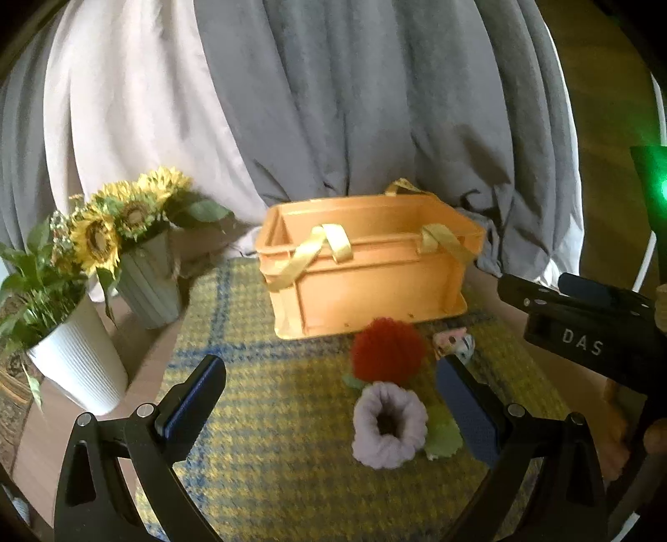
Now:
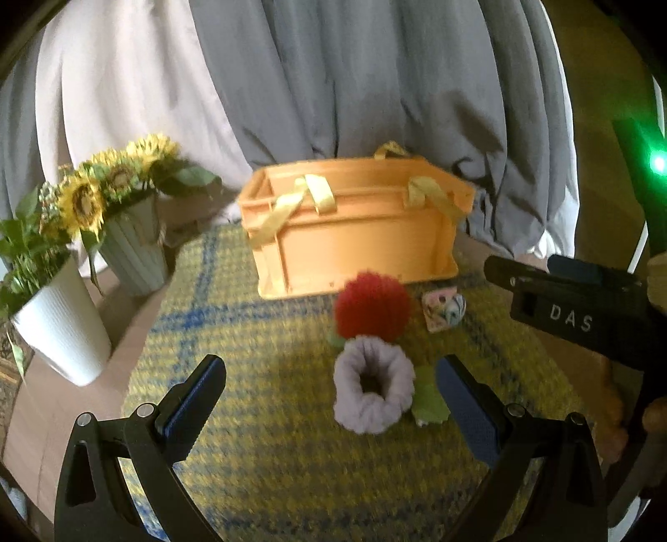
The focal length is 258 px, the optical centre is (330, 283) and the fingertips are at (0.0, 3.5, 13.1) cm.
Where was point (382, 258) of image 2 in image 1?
[395, 299]
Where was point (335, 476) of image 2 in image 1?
[353, 507]
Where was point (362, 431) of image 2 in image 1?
[378, 467]
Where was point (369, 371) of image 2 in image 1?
[385, 412]
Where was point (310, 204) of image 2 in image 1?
[328, 253]
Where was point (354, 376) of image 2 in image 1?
[372, 420]
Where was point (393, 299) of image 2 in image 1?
[407, 345]
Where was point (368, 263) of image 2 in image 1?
[382, 305]
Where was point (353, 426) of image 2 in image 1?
[370, 463]
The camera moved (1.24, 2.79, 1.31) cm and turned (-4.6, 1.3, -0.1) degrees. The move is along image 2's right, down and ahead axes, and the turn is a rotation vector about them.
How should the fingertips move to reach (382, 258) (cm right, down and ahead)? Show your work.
In image 1: (395, 299)
Lens distortion: too large to triangulate
Depth by eye: about 33.0 cm
Right of the camera: about 6.9 cm
Down from the camera: about -3.3 cm
From the fingertips = (right, down, depth) - fingertips = (6.9, -3.3, 33.0) - (0.0, 3.5, 13.1) = (6.9, -6.8, 19.9) cm
Would the fingertips close on that exact spot? no
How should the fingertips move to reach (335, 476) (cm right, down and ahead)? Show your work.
In image 1: (353, 507)
Lens distortion: too large to triangulate
Depth by eye: about 16.4 cm
Right of the camera: about 0.4 cm
Down from the camera: about 15.5 cm
From the fingertips = (right, down, depth) - fingertips = (0.4, 15.5, 16.4) - (0.0, 3.5, 13.1) = (0.4, 12.0, 3.3) cm
Would the fingertips close on that exact spot? no
